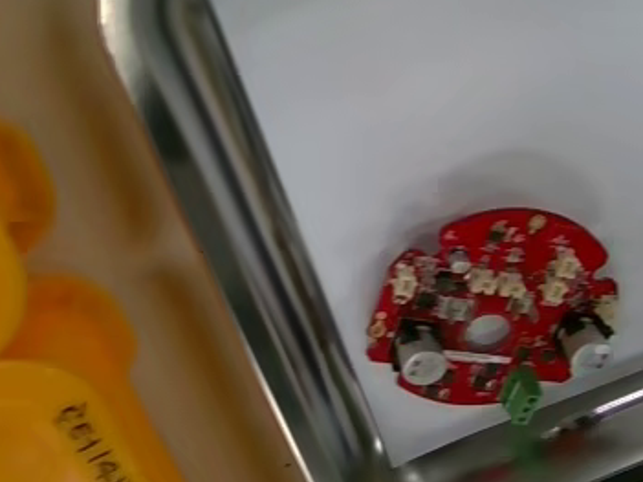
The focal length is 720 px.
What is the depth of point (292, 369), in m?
0.242
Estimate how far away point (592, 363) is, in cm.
26.0
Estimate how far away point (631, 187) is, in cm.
26.7
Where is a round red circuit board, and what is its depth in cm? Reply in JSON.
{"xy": [493, 303], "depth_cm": 26.1}
